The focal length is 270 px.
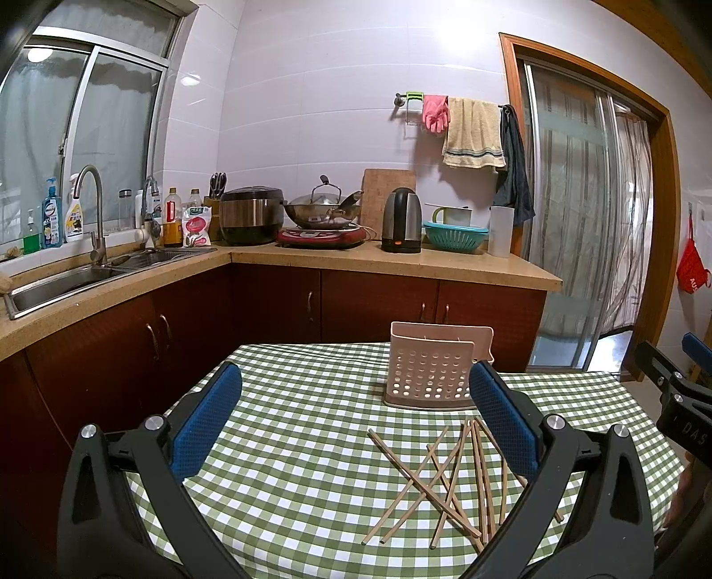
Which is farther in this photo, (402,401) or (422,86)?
(422,86)

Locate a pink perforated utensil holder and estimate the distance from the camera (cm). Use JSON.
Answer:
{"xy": [434, 372], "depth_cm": 42.9}

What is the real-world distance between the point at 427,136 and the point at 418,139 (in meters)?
0.05

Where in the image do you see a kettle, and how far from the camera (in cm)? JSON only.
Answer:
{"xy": [402, 221], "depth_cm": 91.3}

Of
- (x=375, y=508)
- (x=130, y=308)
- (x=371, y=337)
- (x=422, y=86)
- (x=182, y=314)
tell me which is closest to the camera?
(x=375, y=508)

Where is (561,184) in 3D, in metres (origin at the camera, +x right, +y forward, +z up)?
(1.291, 1.270, 0.645)

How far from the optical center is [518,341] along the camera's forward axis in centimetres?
78.2

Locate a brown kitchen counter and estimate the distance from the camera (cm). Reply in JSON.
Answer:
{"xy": [401, 263], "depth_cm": 78.9}

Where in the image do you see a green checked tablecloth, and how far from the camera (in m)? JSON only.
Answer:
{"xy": [303, 446], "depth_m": 0.363}

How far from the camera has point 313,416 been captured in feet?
1.41

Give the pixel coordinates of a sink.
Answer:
(62, 281)

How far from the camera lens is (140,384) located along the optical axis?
527 millimetres

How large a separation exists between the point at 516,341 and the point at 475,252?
1.489 feet

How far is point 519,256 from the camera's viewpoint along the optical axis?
118.9cm

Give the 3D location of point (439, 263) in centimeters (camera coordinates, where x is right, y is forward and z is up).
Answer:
(25.8, 81.3, 7.4)

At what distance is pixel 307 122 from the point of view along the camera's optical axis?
1.28 meters

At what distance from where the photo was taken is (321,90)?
1.21 meters

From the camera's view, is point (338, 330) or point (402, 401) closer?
point (402, 401)

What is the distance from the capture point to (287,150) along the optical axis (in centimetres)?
134.1

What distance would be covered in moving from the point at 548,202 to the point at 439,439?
5.298ft

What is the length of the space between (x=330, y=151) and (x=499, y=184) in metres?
0.87

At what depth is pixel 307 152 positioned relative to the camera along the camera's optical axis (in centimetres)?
132.2
